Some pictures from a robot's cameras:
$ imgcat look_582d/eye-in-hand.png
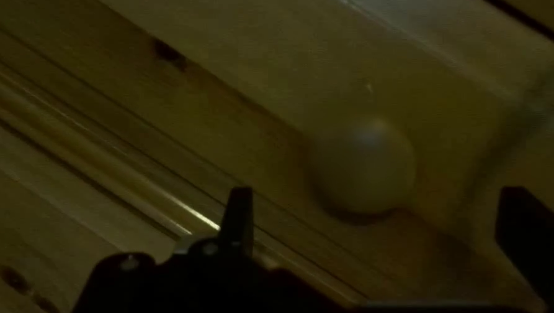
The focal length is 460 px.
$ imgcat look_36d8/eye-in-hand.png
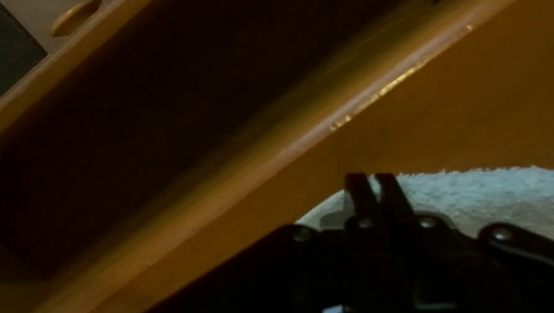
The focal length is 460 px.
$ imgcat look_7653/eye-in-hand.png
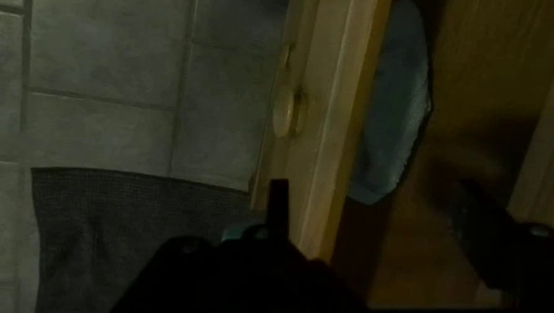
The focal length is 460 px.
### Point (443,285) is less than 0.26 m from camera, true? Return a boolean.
false

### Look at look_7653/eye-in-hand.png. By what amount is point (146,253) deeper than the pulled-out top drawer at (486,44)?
0.692 m

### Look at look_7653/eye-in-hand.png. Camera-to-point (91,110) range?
1.021 m

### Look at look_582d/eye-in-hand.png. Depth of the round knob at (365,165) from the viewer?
0.199 m

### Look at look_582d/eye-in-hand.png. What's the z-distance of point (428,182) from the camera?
0.198 m

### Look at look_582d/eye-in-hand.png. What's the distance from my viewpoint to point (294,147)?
0.211 m

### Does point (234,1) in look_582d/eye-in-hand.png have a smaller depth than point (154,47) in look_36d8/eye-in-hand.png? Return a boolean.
true

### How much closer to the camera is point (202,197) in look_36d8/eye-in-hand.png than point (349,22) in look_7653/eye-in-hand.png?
0.098 m

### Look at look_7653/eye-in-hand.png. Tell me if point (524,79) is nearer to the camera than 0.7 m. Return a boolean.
true

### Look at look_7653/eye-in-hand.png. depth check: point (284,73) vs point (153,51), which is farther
point (153,51)

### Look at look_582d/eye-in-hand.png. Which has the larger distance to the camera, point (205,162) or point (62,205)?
point (62,205)

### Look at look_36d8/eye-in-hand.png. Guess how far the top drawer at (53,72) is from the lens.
0.281 m

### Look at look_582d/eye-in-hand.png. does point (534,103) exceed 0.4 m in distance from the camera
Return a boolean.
false

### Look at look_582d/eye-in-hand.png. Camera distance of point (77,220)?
0.275 m

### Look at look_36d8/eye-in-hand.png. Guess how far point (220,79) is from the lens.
0.427 m

